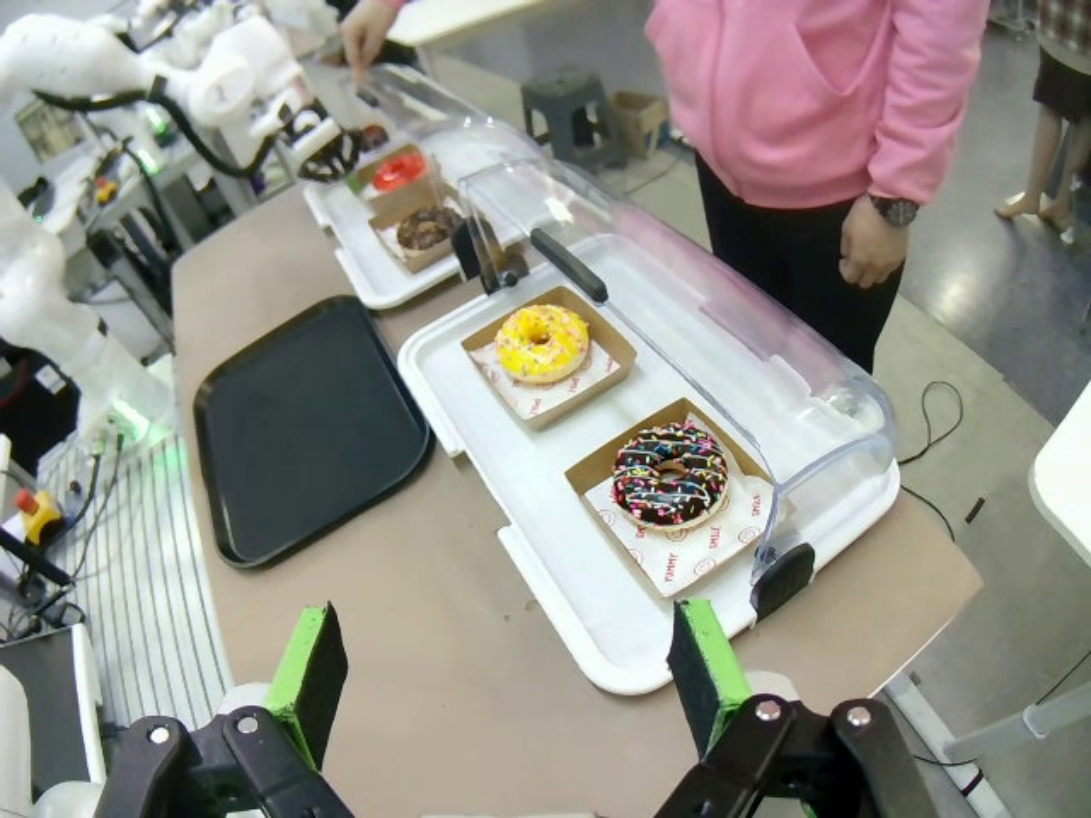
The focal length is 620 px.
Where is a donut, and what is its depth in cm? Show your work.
Position in the image: (672, 467)
Edge pixels: (612, 476), (727, 476)
Size in pixels = 727 - 612 = 115 px
Physical size ≈ 9.2 cm
Distance = focal length × physical size / size in pixels = 620 × 9.2 / 115 = 49.6 cm
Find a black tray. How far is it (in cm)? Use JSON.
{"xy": [312, 430], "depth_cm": 66.2}
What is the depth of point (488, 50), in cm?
334.1
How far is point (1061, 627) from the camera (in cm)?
102.8
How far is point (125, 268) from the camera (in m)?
2.01
